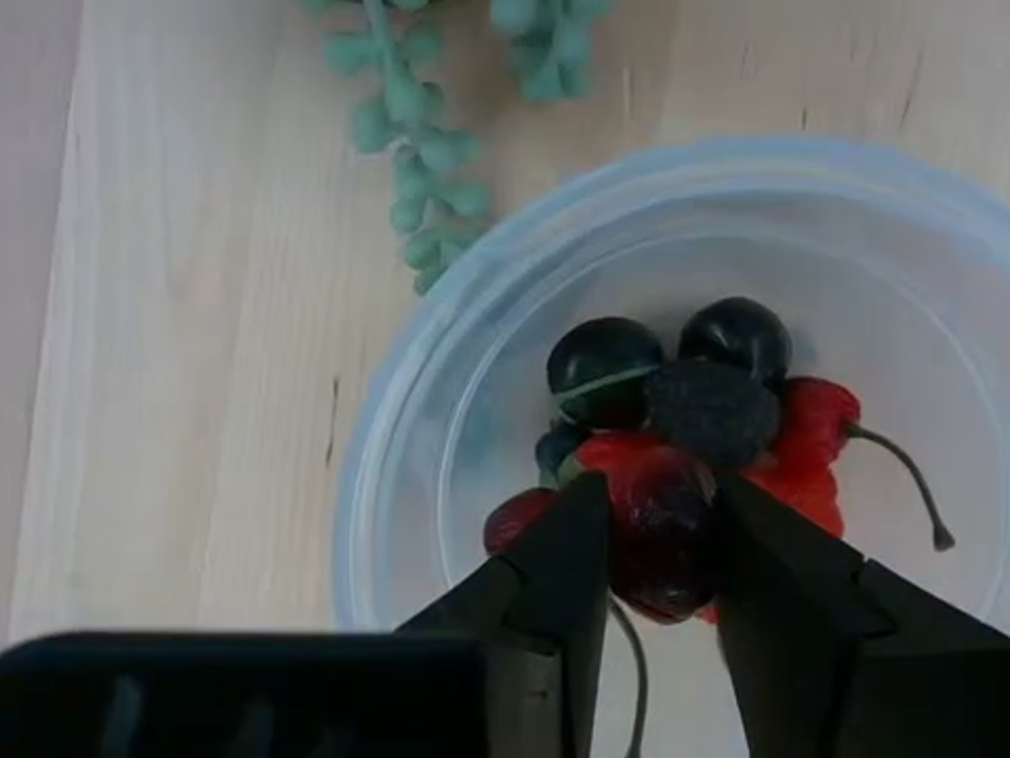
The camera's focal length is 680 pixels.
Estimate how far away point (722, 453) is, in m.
0.131
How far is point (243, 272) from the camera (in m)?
0.168
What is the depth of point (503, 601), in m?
0.065
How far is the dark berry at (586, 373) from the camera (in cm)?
14.8
